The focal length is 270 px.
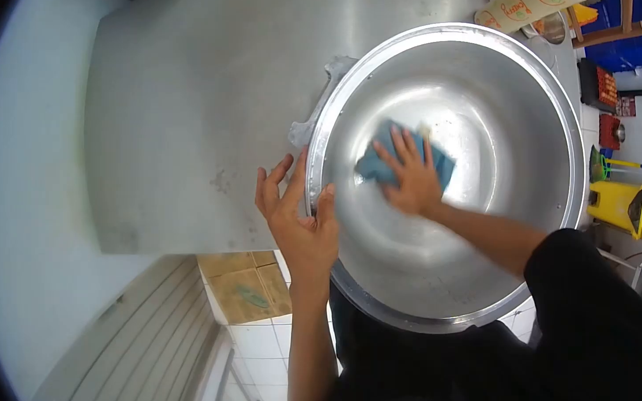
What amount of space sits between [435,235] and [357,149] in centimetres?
29.5

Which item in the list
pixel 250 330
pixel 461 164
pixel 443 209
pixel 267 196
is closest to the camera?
pixel 267 196

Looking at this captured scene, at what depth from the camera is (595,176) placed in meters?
1.276

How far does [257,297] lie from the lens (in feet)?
4.902

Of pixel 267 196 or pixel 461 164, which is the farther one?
pixel 461 164

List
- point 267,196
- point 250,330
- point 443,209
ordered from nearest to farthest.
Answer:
point 267,196, point 443,209, point 250,330

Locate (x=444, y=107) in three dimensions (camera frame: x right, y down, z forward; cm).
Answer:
(24.6, -19.5, 49.1)

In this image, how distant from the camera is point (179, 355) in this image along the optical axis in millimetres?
1072

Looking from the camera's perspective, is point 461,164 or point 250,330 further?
point 250,330

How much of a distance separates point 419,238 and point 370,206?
0.159 meters

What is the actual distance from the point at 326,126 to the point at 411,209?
24.3 cm

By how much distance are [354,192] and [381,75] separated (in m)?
0.226

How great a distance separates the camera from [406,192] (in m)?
0.479

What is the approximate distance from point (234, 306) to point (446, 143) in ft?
4.913

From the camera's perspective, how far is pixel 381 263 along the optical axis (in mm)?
526

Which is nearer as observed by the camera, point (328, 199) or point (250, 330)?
point (328, 199)

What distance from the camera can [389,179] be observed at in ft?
1.604

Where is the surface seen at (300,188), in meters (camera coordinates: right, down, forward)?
(-0.023, -0.014, 0.308)

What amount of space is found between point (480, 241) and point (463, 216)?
0.057 metres

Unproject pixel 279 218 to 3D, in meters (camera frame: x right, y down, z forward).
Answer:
(-0.047, 0.019, 0.301)

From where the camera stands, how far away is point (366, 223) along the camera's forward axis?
535mm

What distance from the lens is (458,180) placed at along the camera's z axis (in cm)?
53.3

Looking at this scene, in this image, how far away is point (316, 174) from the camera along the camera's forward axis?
1.104 ft
